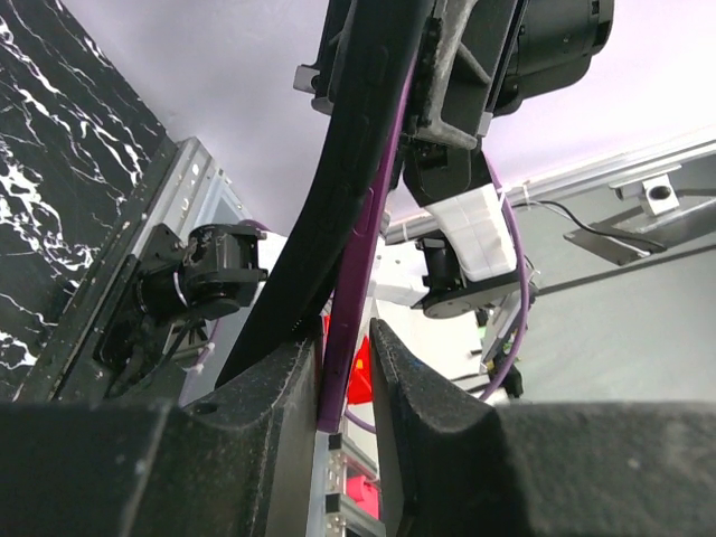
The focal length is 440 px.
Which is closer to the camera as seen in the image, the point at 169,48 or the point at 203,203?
the point at 169,48

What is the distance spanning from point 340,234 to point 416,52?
4.2cm

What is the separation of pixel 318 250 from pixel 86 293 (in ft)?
1.326

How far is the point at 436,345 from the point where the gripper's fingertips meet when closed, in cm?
245.2

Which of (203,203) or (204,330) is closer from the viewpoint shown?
(204,330)

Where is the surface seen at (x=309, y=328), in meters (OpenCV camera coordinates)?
(-0.011, 0.016, 0.124)

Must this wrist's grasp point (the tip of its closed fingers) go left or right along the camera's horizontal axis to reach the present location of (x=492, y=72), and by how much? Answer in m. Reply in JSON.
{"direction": "right", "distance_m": 0.051}

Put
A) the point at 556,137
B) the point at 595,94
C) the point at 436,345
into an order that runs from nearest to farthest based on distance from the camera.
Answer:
1. the point at 595,94
2. the point at 556,137
3. the point at 436,345

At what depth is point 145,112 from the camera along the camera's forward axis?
58.3 cm

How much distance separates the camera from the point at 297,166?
70.6 cm

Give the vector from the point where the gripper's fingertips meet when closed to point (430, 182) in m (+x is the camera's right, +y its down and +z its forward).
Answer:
(0.055, -0.077, 0.142)

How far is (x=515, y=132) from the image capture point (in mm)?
652

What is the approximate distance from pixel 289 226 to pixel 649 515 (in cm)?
80.4

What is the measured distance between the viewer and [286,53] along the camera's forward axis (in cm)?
56.2

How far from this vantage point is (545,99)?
2.003 feet

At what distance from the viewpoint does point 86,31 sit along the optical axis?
0.522 m

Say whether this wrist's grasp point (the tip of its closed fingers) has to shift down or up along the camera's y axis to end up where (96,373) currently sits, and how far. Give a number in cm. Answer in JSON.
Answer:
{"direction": "down", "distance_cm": 7.8}

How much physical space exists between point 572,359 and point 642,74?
87.12 inches

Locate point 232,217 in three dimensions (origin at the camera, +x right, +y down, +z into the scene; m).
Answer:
(-0.193, -0.089, 0.718)

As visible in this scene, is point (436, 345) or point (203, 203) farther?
point (436, 345)

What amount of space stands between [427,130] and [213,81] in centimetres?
58.3

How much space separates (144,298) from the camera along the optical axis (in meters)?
0.467

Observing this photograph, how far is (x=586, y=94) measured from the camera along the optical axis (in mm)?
604

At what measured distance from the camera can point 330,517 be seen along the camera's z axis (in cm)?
72.6

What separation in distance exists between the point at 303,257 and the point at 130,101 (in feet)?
1.873

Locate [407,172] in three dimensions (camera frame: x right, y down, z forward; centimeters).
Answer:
(4.0, -6.8, 30.0)

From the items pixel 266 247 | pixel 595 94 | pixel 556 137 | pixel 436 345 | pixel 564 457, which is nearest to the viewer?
pixel 564 457
